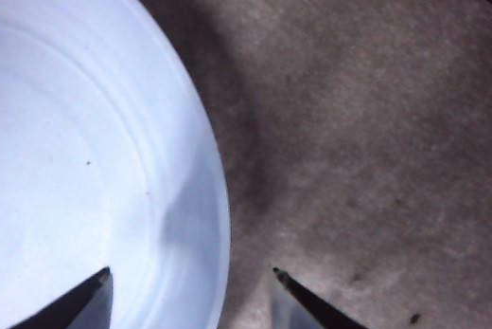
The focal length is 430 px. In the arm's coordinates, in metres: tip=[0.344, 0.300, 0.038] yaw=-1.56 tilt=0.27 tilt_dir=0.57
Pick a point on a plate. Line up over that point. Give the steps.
Plate: pixel (53, 155)
Where the gripper would land: (197, 276)
Offset right in the picture ~ -0.054 m
Offset up in the picture ~ 0.037 m
Picture right, in the arm's axes = (cos(yaw), sin(yaw)) = (cos(-1.56), sin(-1.56)) = (0.011, -1.000)
Picture up, in the arm's axes = (-sin(yaw), cos(yaw)) = (1.000, 0.011)
Move = offset right * picture right + offset up * picture up = -0.054 * (0.011, -1.000) + 0.037 * (1.000, 0.011) = (0.036, 0.054) m
New position = tip + move = (0.344, 0.300) + (0.036, 0.054) = (0.380, 0.354) m
Distance to move = sqrt(0.036**2 + 0.054**2) = 0.065 m
Already lined up (within 0.02 m)? 0.065 >= 0.02, so no
